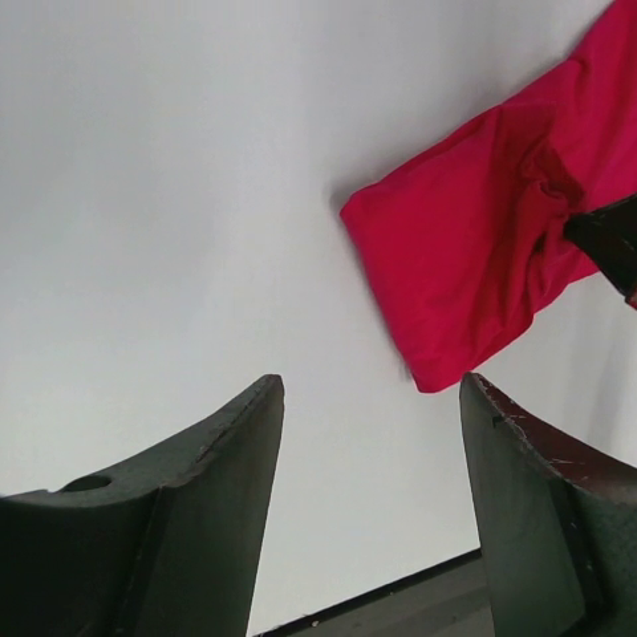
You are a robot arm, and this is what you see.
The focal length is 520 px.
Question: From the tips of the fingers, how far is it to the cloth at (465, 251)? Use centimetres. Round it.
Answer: Approximately 22 cm.

